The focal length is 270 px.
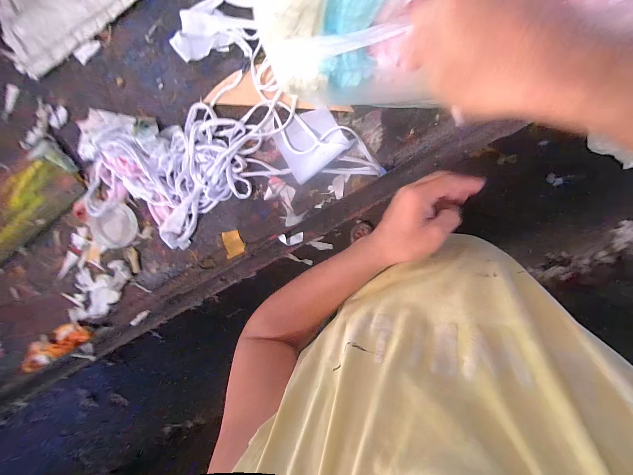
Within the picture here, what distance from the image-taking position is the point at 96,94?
547mm

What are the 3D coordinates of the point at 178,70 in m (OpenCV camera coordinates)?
(-0.266, -0.321, 0.523)

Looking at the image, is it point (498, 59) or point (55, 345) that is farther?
point (55, 345)

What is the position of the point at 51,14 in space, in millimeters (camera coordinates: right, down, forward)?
(-524, -440, 537)

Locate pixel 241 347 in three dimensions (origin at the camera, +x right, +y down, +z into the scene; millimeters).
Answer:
(-111, 164, 405)

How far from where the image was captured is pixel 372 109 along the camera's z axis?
47.8 centimetres

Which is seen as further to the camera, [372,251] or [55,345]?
[55,345]

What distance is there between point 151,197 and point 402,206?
1.534 feet

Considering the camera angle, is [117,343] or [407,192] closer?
[407,192]

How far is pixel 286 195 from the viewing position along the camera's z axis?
0.513 meters

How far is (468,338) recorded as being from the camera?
10.25 inches

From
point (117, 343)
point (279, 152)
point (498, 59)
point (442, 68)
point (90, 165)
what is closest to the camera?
point (498, 59)

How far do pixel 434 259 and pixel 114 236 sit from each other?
2.043ft

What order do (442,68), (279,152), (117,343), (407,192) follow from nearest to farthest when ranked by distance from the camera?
(442,68) → (407,192) → (279,152) → (117,343)

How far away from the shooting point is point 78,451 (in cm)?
57.2

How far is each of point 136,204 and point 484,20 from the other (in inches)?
23.99

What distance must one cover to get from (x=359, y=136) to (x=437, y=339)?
1.167 feet

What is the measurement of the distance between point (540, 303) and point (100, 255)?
2.465ft

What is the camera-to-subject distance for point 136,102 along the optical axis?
540 millimetres

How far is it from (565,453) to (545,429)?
0.015 meters

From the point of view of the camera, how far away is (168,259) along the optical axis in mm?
560

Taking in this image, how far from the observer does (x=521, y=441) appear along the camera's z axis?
0.180 metres

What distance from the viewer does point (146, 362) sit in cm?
59.6
